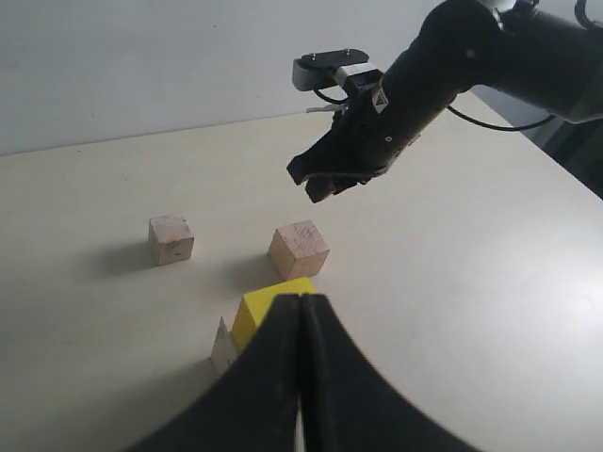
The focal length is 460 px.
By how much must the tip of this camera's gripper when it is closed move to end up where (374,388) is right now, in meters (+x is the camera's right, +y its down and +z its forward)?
(0.011, -0.002, -0.044)

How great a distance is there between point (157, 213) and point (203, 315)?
0.156 m

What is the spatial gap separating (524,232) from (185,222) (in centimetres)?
53.7

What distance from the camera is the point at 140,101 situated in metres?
0.635

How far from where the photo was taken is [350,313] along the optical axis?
55.3 cm

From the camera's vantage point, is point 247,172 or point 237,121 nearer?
point 247,172

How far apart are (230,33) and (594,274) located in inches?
25.60

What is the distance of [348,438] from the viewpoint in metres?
0.061

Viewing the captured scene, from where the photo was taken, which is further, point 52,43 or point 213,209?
point 213,209

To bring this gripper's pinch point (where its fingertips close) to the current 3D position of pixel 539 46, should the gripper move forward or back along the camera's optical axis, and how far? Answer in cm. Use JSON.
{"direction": "forward", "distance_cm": 21.1}

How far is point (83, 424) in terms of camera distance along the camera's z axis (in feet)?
1.324

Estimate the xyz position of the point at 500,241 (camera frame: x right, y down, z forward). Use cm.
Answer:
(30.9, 5.6, 71.6)

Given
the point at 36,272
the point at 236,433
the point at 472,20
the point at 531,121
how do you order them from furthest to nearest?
the point at 531,121
the point at 36,272
the point at 472,20
the point at 236,433

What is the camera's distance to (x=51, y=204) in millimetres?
553

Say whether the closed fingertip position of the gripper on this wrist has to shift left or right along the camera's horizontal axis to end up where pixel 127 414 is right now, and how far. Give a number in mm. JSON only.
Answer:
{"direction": "left", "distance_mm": 155}

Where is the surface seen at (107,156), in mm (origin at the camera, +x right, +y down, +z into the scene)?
(-259, -65, 630)

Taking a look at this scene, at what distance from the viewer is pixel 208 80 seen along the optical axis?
2.200ft

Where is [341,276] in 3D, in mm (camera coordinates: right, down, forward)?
(53, 91, 590)

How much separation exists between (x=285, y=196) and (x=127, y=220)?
0.215 meters

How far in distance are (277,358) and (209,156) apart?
620 millimetres

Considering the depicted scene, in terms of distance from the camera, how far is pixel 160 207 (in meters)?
0.592

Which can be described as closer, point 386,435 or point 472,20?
point 386,435

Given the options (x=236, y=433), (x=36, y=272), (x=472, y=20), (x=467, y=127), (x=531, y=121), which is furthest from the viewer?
(x=531, y=121)

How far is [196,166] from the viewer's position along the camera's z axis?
2.171 ft

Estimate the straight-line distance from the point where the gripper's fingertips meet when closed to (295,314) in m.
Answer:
0.019

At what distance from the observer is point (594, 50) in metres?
0.317

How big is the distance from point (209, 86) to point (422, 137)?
41.1 centimetres
